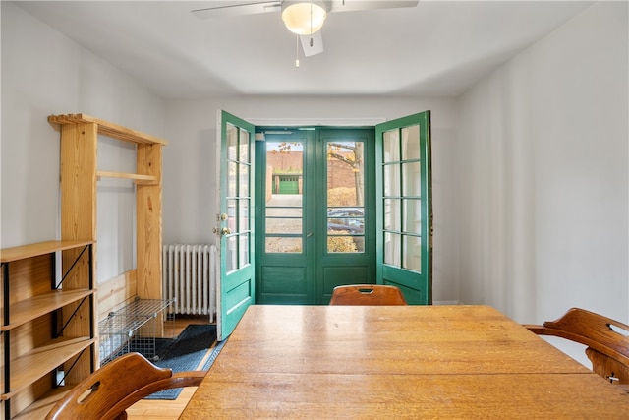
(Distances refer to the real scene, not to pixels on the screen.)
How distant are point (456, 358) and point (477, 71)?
265 centimetres

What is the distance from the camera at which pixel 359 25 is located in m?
1.96

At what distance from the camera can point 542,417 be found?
69 centimetres

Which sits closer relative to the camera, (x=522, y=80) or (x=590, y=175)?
(x=590, y=175)

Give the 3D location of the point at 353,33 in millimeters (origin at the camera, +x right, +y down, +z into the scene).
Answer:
(271, -1226, 2053)

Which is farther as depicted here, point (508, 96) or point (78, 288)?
point (508, 96)

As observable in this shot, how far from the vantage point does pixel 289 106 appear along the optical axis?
3299 mm

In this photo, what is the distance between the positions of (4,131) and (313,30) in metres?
1.82

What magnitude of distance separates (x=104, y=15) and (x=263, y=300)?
2907 mm

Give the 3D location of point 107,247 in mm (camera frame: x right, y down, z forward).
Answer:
(-1738, 314, 2475)

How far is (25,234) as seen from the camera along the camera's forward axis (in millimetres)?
1780

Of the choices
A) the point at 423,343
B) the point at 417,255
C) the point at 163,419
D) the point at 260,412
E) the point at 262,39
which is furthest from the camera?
the point at 417,255

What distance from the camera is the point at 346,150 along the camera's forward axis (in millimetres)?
3430

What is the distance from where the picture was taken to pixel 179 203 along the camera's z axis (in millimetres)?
3311

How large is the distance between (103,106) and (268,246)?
2.04m

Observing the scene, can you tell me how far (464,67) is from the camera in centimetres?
259

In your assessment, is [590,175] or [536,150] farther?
[536,150]

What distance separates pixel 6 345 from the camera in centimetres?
139

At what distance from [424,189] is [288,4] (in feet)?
6.29

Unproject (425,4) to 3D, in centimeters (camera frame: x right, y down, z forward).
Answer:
(66, -122, 175)

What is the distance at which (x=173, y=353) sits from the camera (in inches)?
99.5

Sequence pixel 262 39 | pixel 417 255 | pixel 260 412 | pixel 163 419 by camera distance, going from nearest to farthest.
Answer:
pixel 260 412, pixel 163 419, pixel 262 39, pixel 417 255

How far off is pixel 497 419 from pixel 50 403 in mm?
2407
